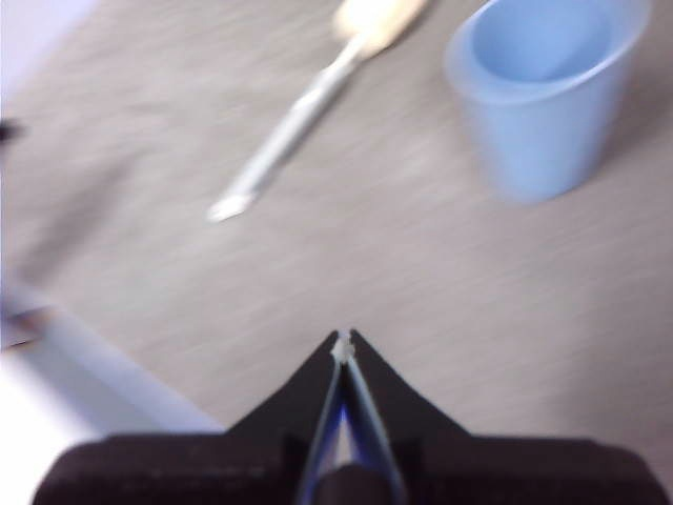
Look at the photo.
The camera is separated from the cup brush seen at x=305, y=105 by 41.7 cm.
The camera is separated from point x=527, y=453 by 5.6 cm.
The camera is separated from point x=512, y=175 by 29.4 cm.
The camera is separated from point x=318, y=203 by 38.0 cm.
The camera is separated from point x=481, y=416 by 26.4 cm.
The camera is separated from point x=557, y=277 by 28.7 cm.
